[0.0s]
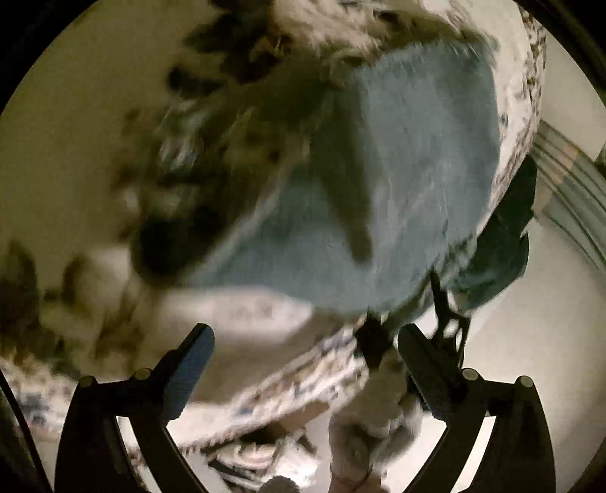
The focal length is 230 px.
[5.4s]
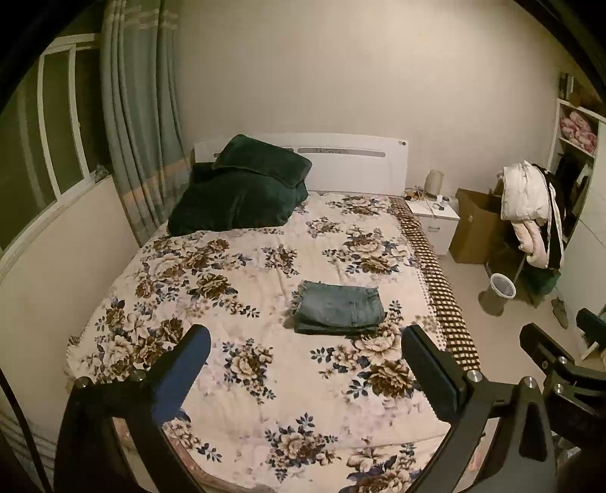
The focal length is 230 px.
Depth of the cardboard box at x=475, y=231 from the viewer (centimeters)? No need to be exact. 168 centimetres
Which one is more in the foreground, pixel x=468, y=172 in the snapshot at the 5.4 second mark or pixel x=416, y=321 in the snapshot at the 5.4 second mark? Pixel x=416, y=321 in the snapshot at the 5.4 second mark
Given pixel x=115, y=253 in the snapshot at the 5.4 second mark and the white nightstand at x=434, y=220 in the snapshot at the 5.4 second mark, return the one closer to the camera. Pixel x=115, y=253 in the snapshot at the 5.4 second mark
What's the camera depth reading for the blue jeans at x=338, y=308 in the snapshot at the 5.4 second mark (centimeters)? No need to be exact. 87 centimetres
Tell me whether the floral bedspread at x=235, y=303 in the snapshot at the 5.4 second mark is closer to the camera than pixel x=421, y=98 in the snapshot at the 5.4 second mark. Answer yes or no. Yes
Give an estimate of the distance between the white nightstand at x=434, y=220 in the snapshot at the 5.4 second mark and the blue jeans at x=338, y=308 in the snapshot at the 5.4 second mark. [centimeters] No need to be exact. 140 centimetres
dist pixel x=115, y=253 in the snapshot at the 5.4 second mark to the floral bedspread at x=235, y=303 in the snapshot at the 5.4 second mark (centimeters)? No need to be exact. 113 centimetres
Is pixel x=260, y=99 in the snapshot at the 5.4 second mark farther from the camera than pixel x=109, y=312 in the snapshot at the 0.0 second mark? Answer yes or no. Yes
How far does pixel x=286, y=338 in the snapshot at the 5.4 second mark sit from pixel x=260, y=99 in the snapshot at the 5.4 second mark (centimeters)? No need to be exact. 181 centimetres
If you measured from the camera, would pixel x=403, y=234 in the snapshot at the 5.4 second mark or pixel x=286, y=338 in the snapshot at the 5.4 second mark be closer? Pixel x=286, y=338 in the snapshot at the 5.4 second mark
